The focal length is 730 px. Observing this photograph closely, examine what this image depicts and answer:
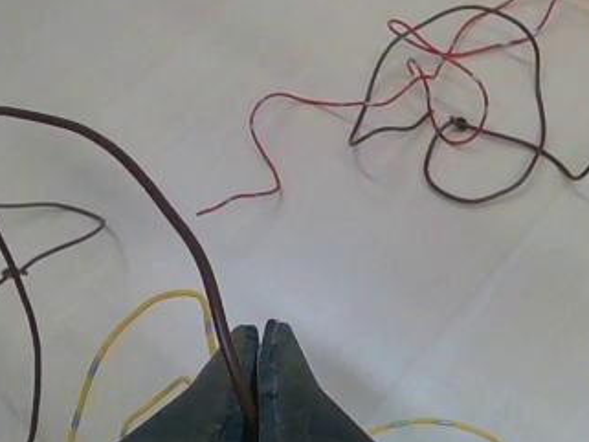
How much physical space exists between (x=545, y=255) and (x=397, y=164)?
0.07 meters

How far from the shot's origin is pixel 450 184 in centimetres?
30.9

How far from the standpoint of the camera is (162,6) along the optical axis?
1.300 ft

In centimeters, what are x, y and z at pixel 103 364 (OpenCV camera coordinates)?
(-7.9, 5.9, 29.8)

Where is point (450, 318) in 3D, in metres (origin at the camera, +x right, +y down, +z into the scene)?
(0.060, 0.038, 0.280)

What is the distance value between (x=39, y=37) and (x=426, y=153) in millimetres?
228

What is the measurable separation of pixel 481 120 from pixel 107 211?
0.17m

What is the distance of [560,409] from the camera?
25.5cm

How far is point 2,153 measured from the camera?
1.203ft

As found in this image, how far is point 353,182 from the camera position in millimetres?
319

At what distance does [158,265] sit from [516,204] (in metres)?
0.15

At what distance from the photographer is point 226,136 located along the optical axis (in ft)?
1.13

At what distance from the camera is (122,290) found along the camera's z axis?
313 mm

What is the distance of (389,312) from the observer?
0.29m

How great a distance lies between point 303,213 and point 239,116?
0.07 metres

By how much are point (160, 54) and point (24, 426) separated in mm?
196

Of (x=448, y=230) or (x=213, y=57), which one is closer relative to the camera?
(x=448, y=230)

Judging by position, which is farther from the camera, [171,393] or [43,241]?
[43,241]

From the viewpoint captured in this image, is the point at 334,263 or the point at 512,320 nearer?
the point at 512,320

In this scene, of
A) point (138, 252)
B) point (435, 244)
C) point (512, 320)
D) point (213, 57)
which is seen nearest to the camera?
point (512, 320)

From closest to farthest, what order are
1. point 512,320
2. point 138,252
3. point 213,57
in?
point 512,320 < point 138,252 < point 213,57

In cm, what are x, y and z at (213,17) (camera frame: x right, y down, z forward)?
(-4.3, -10.7, 38.4)

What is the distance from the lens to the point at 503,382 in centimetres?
26.4
